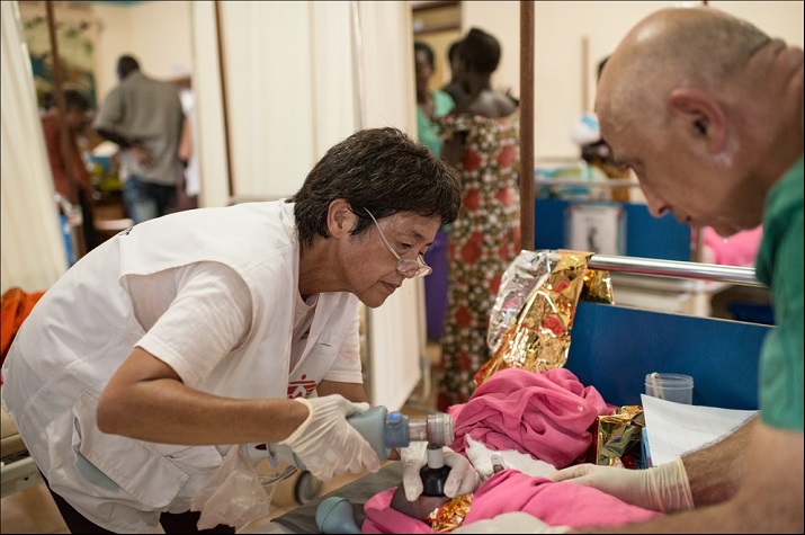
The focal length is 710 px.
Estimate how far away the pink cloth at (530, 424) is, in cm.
146.2
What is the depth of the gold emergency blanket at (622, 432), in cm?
142.3
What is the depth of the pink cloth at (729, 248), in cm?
382.2
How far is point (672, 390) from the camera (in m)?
1.607
